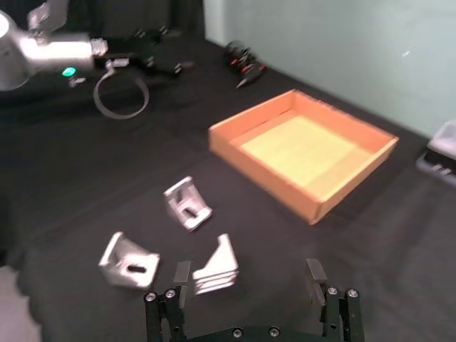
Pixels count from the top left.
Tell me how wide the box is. I'd put it at 8.0 in.
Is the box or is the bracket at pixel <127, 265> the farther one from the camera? the box
